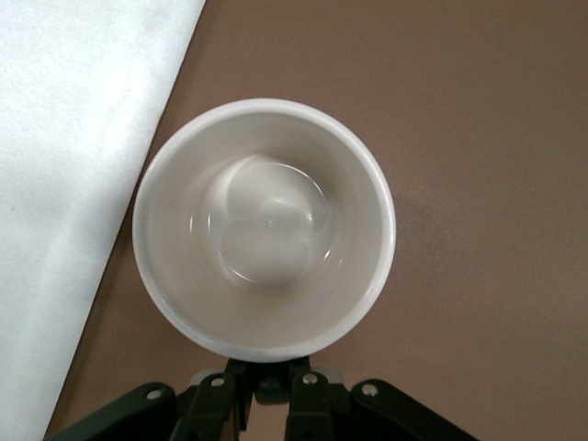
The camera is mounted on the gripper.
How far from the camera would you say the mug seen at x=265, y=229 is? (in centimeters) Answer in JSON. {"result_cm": 20.3}
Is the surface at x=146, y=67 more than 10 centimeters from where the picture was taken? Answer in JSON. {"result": true}
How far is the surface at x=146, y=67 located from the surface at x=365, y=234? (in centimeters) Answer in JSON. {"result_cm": 16.1}
